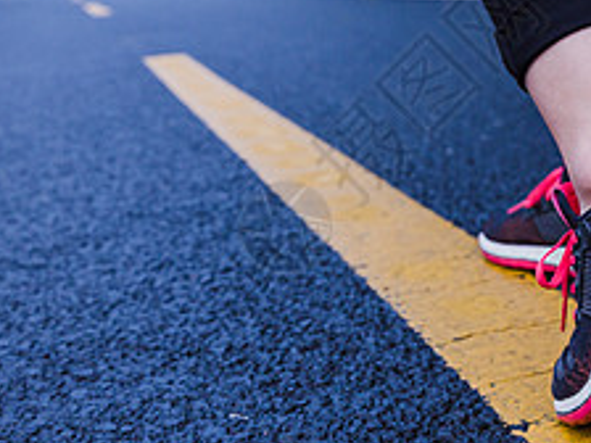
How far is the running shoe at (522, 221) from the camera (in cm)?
122.0
